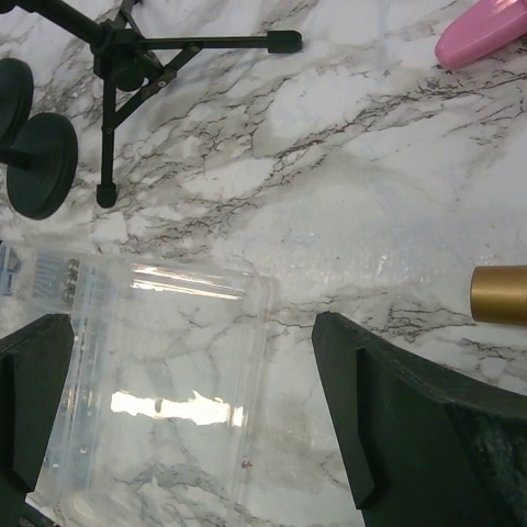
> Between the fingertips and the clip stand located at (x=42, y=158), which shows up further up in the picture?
the clip stand located at (x=42, y=158)
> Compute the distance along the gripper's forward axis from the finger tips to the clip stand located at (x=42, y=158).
27.3 centimetres
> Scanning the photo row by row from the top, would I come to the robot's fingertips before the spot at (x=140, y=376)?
yes
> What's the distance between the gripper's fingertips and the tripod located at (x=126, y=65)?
21.6 centimetres
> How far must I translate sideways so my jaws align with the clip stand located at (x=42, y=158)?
15.6 centimetres to the left
